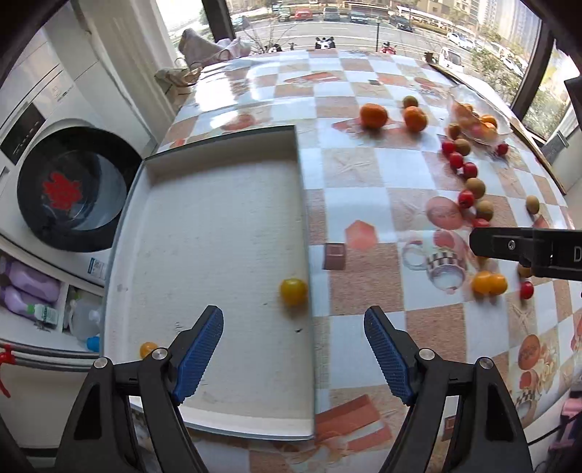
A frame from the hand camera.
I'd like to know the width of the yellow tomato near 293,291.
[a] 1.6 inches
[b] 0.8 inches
b
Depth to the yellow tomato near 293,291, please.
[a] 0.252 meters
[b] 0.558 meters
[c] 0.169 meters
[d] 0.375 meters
c
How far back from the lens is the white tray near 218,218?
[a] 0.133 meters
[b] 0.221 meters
b
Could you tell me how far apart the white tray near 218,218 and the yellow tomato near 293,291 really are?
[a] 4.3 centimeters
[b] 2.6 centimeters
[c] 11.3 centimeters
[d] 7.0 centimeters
c
